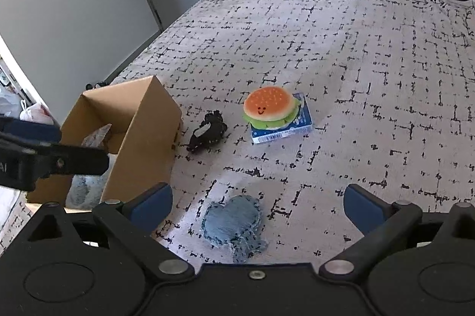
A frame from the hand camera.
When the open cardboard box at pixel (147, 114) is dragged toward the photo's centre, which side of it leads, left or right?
right
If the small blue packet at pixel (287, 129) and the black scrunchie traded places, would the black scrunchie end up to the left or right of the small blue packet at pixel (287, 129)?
right
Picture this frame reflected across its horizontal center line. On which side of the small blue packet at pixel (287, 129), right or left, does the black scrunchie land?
left
